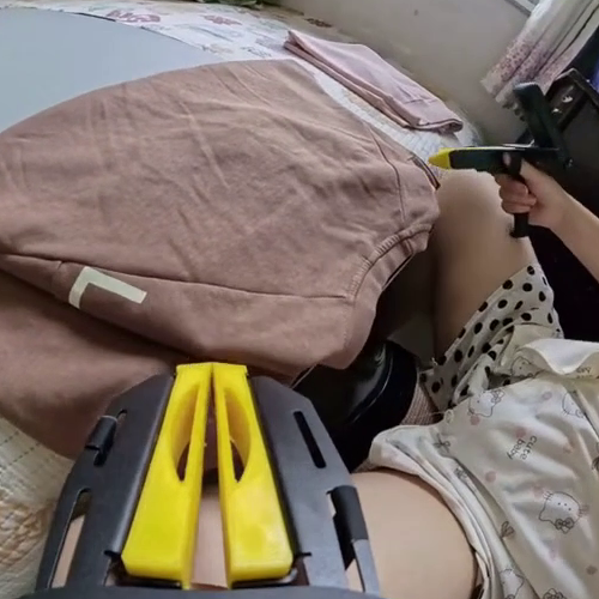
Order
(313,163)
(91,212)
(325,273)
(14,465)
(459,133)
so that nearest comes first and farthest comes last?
(14,465), (91,212), (325,273), (313,163), (459,133)

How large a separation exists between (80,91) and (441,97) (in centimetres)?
181.9

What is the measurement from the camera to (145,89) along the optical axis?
0.494m

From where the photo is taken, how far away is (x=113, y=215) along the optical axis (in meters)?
0.327

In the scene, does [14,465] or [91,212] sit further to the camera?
[91,212]

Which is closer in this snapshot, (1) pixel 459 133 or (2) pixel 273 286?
(2) pixel 273 286

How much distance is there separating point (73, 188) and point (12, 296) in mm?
148

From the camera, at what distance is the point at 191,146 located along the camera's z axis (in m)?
0.428

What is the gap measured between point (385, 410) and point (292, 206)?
1.459 ft

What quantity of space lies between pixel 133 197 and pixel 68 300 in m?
0.145

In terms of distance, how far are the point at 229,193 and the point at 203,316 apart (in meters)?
0.177

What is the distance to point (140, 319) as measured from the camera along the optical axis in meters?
0.286

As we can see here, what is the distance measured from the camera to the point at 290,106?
0.628 metres

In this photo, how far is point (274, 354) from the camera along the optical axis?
327mm

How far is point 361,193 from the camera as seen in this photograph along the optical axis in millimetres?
534

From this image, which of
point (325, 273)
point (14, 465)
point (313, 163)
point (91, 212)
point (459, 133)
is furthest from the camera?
point (459, 133)

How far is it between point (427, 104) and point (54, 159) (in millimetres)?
1261

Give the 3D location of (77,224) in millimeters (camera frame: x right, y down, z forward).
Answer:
(-228, -90, 304)

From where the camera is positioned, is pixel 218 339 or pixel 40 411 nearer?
pixel 40 411

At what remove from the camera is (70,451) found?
22.1cm

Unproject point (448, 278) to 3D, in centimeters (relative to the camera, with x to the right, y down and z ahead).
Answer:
(31.7, -5.2, 70.1)

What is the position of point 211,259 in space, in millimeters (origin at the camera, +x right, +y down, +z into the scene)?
(-89, -43, 343)

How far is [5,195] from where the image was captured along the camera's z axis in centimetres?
28.7
